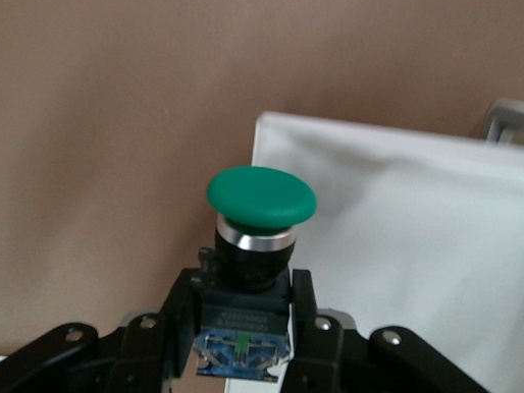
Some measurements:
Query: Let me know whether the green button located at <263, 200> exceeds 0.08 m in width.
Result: No.
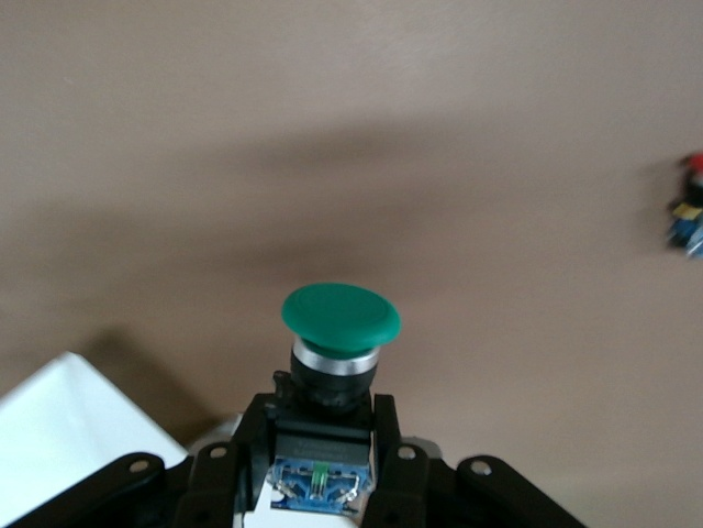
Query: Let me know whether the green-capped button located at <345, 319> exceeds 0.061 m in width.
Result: No.
